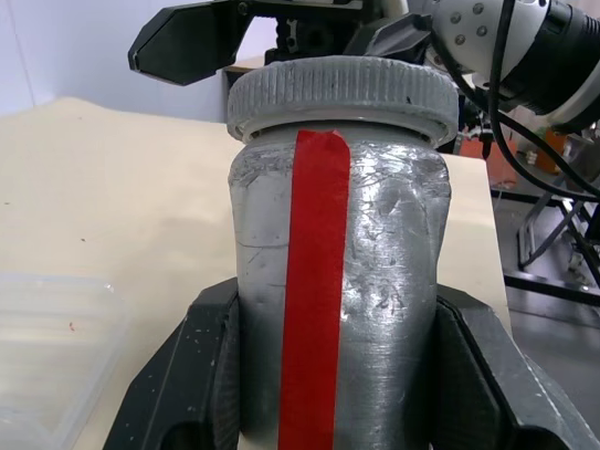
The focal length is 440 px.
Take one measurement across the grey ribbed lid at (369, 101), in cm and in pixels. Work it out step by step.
Actual span ≈ 4.4 cm
Edge pixels: (229, 97), (458, 104)
Span in the image = √((458 − 229)² + (104 − 97)²) = 229 px
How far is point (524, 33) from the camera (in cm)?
23.6
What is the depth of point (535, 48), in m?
0.239
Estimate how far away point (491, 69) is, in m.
0.249
